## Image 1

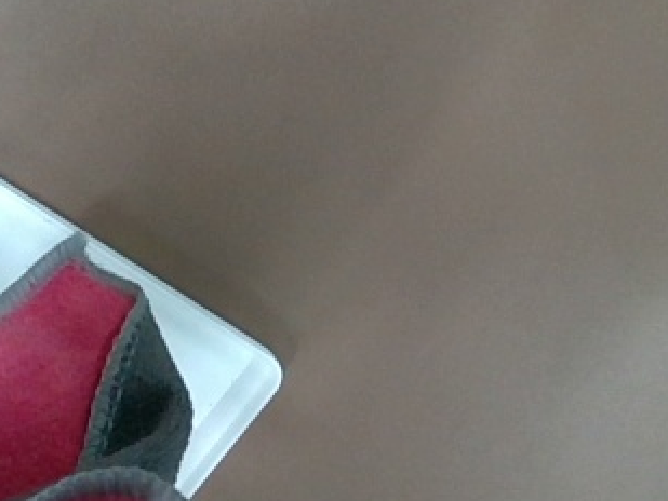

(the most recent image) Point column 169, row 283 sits 290 mm from the camera.
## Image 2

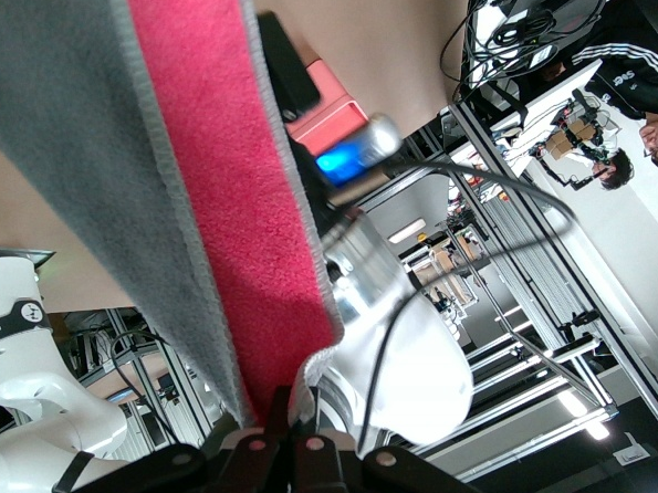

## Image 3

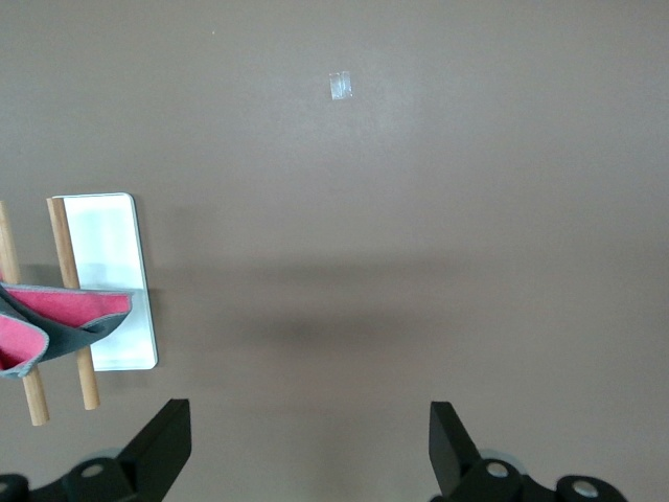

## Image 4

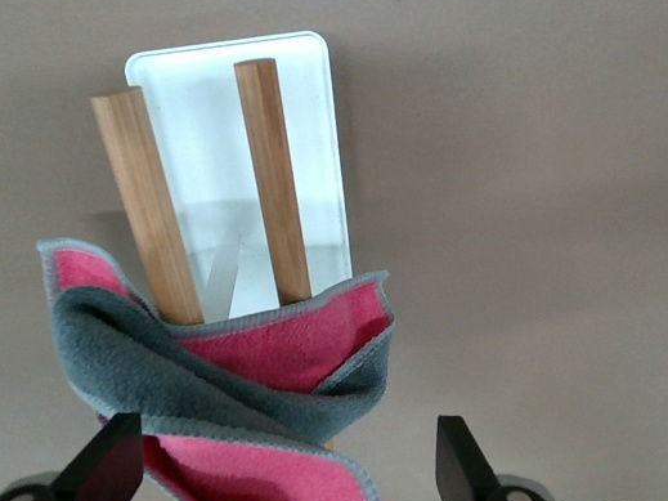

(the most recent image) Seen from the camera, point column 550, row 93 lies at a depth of 282 mm.
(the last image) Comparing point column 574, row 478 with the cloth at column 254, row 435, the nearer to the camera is the cloth at column 254, row 435.
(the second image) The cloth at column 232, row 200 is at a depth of 152 mm.
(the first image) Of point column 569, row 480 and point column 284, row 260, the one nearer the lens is point column 284, row 260.
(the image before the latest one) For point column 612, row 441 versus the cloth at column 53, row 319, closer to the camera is the cloth at column 53, row 319.
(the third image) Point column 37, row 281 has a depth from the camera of 540 mm.
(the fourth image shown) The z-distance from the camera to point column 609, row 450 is 432 mm.
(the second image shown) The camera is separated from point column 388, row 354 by 301 mm.
